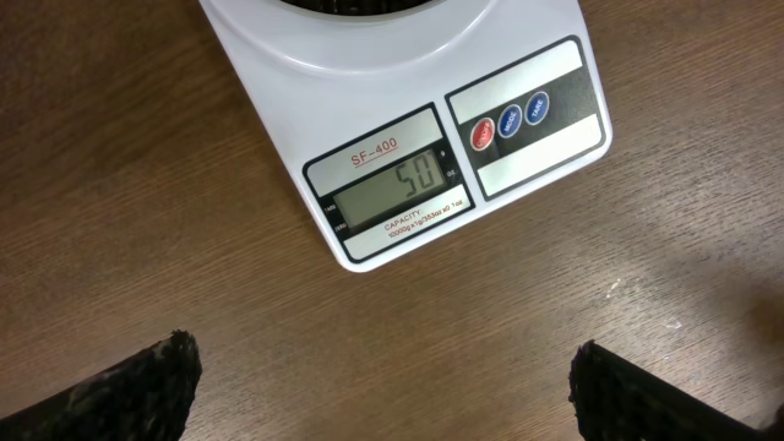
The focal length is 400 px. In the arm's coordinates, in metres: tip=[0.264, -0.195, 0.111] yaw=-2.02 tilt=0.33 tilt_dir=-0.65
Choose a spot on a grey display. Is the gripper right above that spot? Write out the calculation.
Grey display: pixel (409, 181)
Going straight down, the gripper lands at: (376, 262)
Offset right in the picture ~ 0.015 m
Offset up in the picture ~ 0.040 m
Picture right, in the arm's axes = (cos(yaw), sin(yaw)) = (cos(-2.02), sin(-2.02)) = (-0.434, -0.901)
Picture up, in the arm's axes = (-sin(yaw), cos(yaw)) = (0.901, -0.434)
Move = offset right * picture right + offset up * picture up = 0.015 * (-0.434, -0.901) + 0.040 * (0.901, -0.434) = (0.030, -0.031) m
Target = tip + move = (0.264, -0.195) + (0.030, -0.031) = (0.294, -0.226) m
Distance to move = sqrt(0.030**2 + (-0.031)**2) = 0.043 m
Lined up (within 0.02 m)? 0.043 >= 0.02, so no
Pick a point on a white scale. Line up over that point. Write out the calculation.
White scale: pixel (431, 105)
Going straight down, the gripper lands at: (376, 262)
Offset right in the picture ~ 0.024 m
Offset up in the picture ~ 0.074 m
Picture right, in the arm's axes = (cos(yaw), sin(yaw)) = (cos(-2.02), sin(-2.02)) = (-0.434, -0.901)
Picture up, in the arm's axes = (-sin(yaw), cos(yaw)) = (0.901, -0.434)
Move = offset right * picture right + offset up * picture up = 0.024 * (-0.434, -0.901) + 0.074 * (0.901, -0.434) = (0.056, -0.054) m
Target = tip + move = (0.264, -0.195) + (0.056, -0.054) = (0.320, -0.249) m
Distance to move = sqrt(0.056**2 + (-0.054)**2) = 0.078 m
Lined up already (within 0.02 m)? 0.078 >= 0.02, so no
